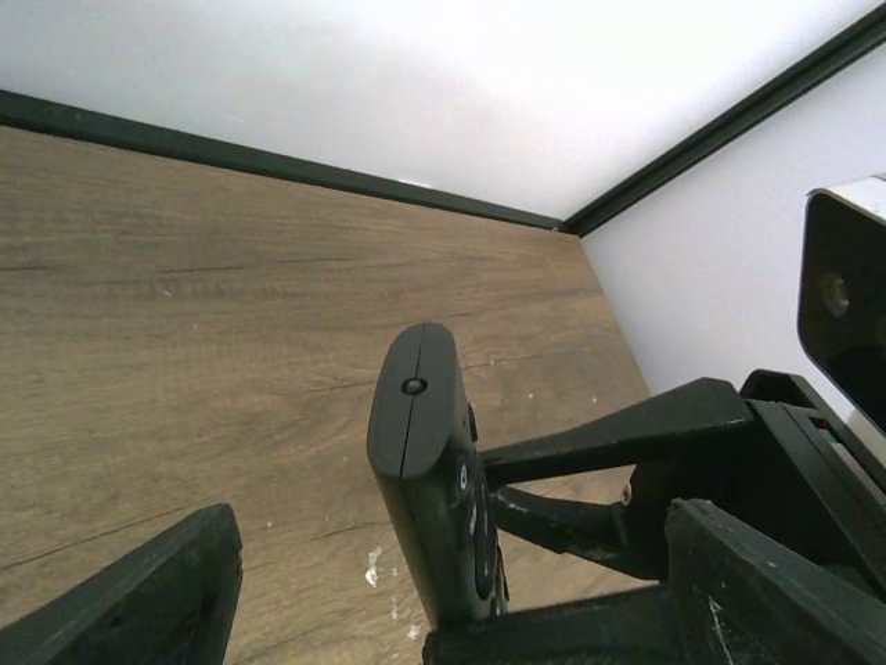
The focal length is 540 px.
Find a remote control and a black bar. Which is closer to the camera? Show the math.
Remote control: at (425, 463), depth ~ 8.0 cm
Black bar: at (638, 190), depth ~ 74.2 cm
Compare the depths: 8.0 < 74.2
Closer: remote control
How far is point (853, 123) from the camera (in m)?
0.60
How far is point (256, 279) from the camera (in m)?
0.36
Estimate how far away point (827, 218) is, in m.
0.11
